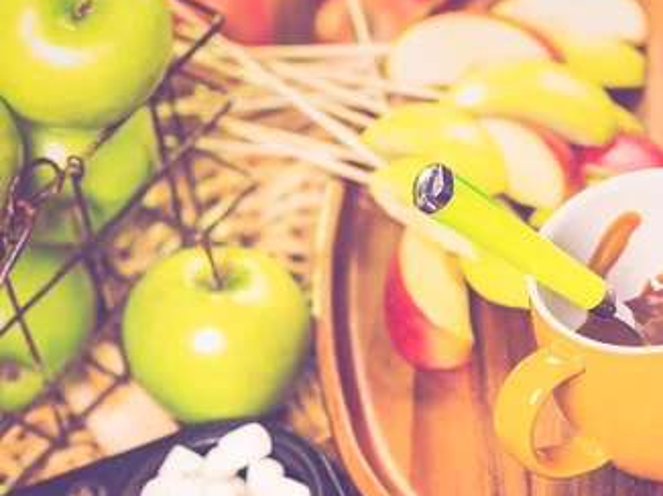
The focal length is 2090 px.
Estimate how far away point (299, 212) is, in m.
0.970
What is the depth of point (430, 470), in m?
0.799
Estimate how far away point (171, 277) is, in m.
0.861
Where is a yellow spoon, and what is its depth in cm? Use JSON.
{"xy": [513, 242], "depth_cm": 68.5}
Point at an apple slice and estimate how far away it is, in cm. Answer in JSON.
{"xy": [539, 98], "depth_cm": 84.4}
